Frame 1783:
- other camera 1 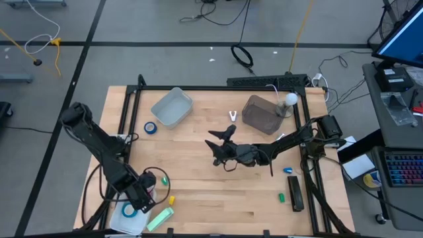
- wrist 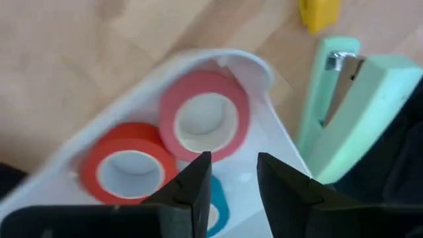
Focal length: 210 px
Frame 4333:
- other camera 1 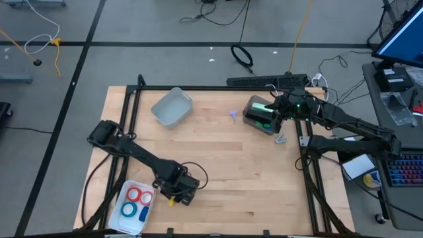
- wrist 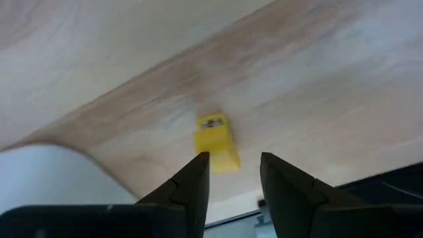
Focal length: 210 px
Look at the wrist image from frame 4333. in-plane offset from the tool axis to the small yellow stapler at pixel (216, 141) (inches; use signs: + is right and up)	[-0.3, 0.3]
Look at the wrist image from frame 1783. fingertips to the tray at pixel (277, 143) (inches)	3.4
